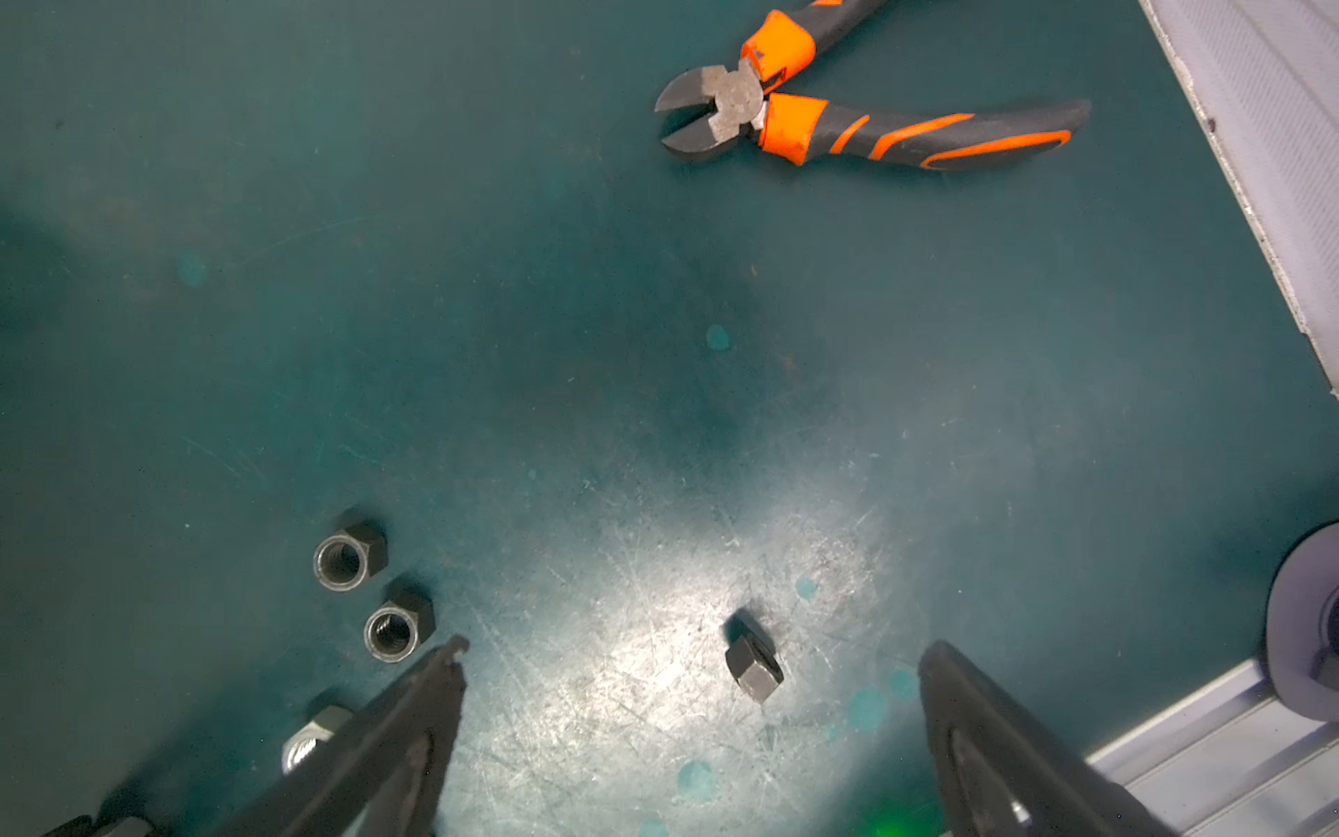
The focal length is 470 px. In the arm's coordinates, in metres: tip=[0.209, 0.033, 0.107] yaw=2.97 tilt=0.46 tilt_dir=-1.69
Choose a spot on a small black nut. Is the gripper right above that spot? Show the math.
Small black nut: pixel (755, 669)
Going straight down, the gripper lands at: (691, 534)
Offset right in the image ≈ 0.023 m
Offset up in the image ≈ -0.042 m
Image right, in the arm's axes = (cos(yaw), sin(yaw)) = (cos(2.97), sin(2.97)) = (-0.985, 0.171)
Image up, in the arm's axes = (-sin(yaw), cos(yaw)) = (-0.171, -0.985)
Move = offset right * image right + offset up * image up = 0.023 * (-0.985, 0.171) + (-0.042) * (-0.171, -0.985) = (-0.015, 0.045) m
Goal = tip + move = (0.209, 0.033) + (-0.015, 0.045) = (0.194, 0.078) m
Distance to move = sqrt((-0.015)^2 + 0.045^2) = 0.047 m
Lined up (within 0.02 m)? 0.047 >= 0.02, so no
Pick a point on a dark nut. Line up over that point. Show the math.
Dark nut: pixel (351, 553)
Going straight down, the gripper lands at: (691, 534)
Offset right in the image ≈ -0.136 m
Offset up in the image ≈ -0.006 m
Image right, in the arm's axes = (cos(yaw), sin(yaw)) = (cos(2.97), sin(2.97)) = (-0.985, 0.171)
Image up, in the arm's axes = (-sin(yaw), cos(yaw)) = (-0.171, -0.985)
Move = offset right * image right + offset up * image up = -0.136 * (-0.985, 0.171) + (-0.006) * (-0.171, -0.985) = (0.135, -0.017) m
Goal = tip + move = (0.209, 0.033) + (0.135, -0.017) = (0.344, 0.016) m
Distance to move = sqrt(0.135^2 + (-0.017)^2) = 0.136 m
Already lined up (within 0.02 m)? 0.136 >= 0.02, so no
